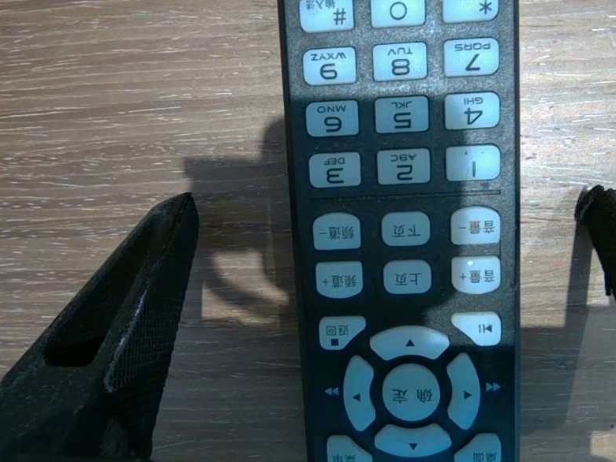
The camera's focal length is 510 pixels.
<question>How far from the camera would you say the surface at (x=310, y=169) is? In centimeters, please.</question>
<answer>That's 10.9 cm.</answer>
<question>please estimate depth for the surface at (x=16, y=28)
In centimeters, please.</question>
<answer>Roughly 13.3 cm.</answer>
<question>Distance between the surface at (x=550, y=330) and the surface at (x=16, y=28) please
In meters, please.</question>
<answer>Looks like 0.158 m.</answer>
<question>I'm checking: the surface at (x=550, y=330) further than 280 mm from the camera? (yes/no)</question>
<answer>no</answer>
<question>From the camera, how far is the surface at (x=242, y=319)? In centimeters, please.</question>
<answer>The camera is 13.5 cm from the surface at (x=242, y=319).</answer>
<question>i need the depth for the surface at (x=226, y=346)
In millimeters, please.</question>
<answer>Its depth is about 136 mm.</answer>
